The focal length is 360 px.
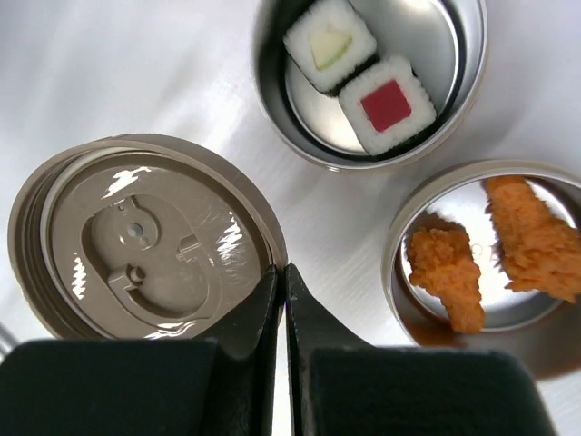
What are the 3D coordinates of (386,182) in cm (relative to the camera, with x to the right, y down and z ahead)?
(6.1, -2.5, 22.5)

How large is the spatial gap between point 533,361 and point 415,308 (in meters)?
0.067

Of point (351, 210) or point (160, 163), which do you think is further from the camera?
point (351, 210)

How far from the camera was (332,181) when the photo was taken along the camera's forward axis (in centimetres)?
23.5

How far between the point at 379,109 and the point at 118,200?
135 millimetres

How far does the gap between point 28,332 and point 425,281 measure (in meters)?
0.390

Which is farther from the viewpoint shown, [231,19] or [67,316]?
[231,19]

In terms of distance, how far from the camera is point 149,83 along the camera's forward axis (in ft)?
0.848

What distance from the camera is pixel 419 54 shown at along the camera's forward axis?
0.189 meters

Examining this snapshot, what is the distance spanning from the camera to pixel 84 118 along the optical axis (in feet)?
0.925

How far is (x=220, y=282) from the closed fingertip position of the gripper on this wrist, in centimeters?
2.8

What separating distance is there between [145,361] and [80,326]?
160mm

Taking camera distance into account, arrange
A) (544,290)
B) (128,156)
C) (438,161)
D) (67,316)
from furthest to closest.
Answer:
(438,161) > (544,290) > (67,316) > (128,156)

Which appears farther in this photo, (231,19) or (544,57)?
(231,19)

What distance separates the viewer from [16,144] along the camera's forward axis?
309 millimetres

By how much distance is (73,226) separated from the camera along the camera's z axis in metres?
0.148

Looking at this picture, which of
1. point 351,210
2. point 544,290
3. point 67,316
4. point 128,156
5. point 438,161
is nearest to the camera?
point 128,156

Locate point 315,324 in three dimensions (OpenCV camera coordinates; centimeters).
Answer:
(0.6, 2.5, 8.6)

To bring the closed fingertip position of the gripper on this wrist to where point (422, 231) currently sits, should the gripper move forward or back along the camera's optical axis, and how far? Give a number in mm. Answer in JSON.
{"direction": "forward", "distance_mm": 56}

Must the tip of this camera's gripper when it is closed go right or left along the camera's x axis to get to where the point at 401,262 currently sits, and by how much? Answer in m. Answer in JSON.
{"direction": "right", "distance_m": 0.072}

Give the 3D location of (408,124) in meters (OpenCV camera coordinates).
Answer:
(0.062, -0.050, 0.186)

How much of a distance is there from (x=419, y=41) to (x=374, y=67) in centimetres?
2.9

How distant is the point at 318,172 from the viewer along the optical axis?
0.777 feet

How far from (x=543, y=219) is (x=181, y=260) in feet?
0.583

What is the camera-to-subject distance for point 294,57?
0.197 meters

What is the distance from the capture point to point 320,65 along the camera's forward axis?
0.636ft

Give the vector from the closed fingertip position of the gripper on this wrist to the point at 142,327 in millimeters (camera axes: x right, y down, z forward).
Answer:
(-66, 30, 17)
